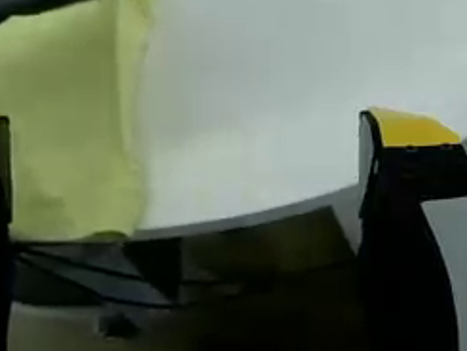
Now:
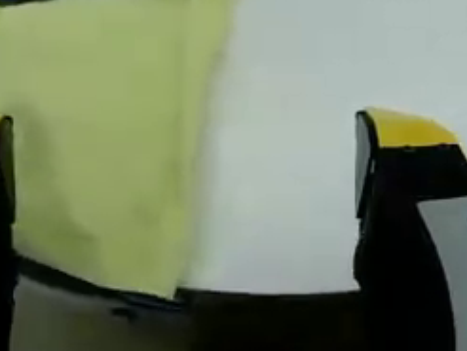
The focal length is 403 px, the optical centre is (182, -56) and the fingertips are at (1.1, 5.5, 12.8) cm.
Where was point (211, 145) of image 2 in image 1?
[146, 127]
